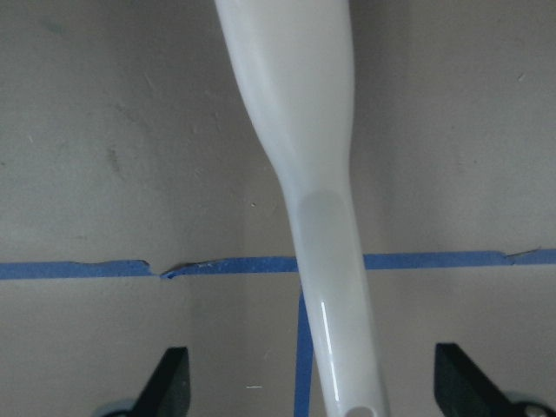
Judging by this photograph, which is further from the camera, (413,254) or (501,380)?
(501,380)

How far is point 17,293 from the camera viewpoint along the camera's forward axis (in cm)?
21.1

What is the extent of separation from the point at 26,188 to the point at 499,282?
0.253 metres

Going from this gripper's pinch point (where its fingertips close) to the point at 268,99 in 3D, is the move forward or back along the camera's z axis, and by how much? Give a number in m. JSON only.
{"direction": "back", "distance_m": 0.031}

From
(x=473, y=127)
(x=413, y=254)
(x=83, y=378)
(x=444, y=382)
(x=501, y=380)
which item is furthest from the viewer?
(x=501, y=380)

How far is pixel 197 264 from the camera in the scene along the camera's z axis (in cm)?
21.1

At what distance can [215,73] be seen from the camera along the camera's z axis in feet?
0.561

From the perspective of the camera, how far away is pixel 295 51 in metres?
0.122

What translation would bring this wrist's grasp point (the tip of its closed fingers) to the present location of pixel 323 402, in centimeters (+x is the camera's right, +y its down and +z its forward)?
(1.6, 6.9, 10.3)

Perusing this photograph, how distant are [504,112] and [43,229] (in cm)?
22.7

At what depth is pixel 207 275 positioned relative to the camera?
0.214 metres

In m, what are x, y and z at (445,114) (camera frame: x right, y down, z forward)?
(0.075, -0.042, 0.185)

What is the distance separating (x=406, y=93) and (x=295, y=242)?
88 mm

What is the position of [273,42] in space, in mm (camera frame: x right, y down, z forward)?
(-3, -49, 121)

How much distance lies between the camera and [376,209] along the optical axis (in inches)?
8.03

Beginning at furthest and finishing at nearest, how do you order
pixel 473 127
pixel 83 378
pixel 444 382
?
pixel 83 378, pixel 473 127, pixel 444 382

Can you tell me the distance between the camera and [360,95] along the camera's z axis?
179 mm

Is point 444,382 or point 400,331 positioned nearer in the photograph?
point 444,382

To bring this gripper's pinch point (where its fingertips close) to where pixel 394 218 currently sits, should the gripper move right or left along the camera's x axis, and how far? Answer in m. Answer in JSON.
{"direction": "right", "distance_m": 0.047}

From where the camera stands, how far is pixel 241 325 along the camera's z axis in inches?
9.06

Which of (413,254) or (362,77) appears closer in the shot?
(362,77)

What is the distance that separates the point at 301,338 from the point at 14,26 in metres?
0.206

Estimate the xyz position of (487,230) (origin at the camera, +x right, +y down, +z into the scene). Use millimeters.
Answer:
(109, 13, 214)

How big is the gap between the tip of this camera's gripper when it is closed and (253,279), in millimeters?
67

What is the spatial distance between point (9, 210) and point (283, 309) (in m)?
0.147

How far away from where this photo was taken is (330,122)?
0.130 meters

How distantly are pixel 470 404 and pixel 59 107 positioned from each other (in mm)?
190
